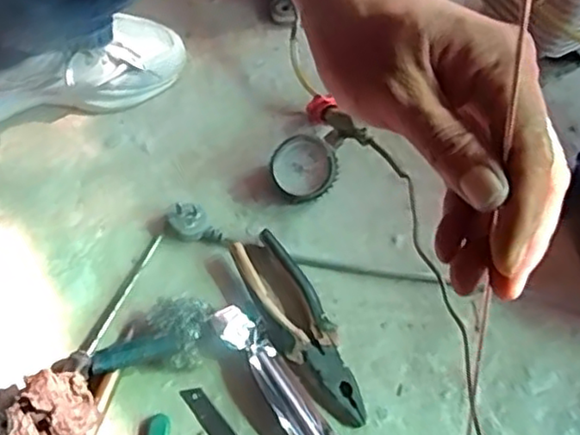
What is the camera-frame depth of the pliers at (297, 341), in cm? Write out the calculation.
Edge pixels: (258, 234), (361, 427)
Physical size parallel to the image plane ≈ 19.8 cm
Size in the image = √((361 − 258)² + (427 − 234)²) = 219 px
Focal length ≈ 660 px
Depth = focal length × physical size / size in the image = 660 × 19.8 / 219 = 59.7 cm
